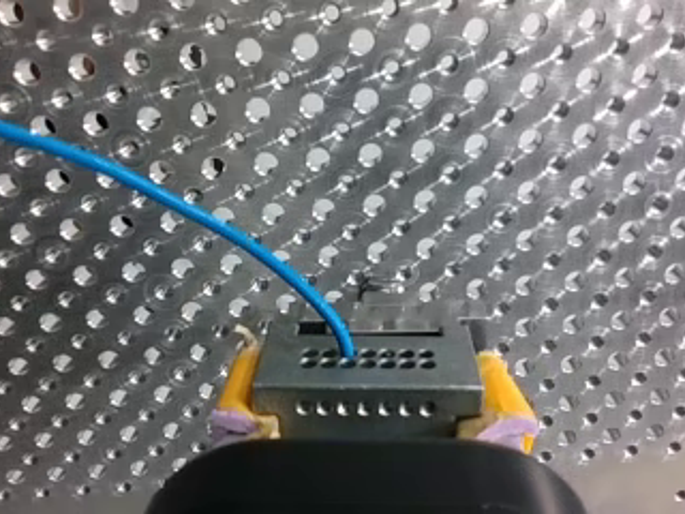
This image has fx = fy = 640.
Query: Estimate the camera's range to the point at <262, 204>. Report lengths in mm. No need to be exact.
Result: 254 millimetres
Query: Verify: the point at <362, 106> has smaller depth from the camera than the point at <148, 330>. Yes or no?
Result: yes
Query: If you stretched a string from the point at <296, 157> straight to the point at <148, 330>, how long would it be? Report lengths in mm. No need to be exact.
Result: 100 millimetres
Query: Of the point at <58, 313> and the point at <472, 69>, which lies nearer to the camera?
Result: the point at <472, 69>
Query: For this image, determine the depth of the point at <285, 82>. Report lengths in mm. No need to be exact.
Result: 237 millimetres
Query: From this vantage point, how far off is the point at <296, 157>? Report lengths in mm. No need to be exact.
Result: 246 millimetres
